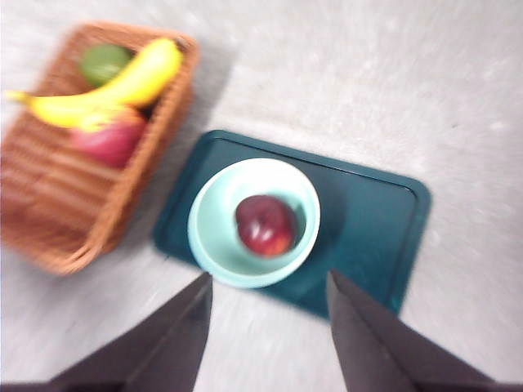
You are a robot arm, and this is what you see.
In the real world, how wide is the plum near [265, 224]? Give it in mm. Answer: 55 mm
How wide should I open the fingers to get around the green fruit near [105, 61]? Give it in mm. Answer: 56 mm
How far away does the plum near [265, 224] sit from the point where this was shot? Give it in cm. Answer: 33.0 cm
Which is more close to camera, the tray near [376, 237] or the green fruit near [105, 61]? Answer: The tray
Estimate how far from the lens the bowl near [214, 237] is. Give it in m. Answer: 0.363 m
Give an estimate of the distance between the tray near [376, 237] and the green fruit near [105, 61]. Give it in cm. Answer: 37.0 cm
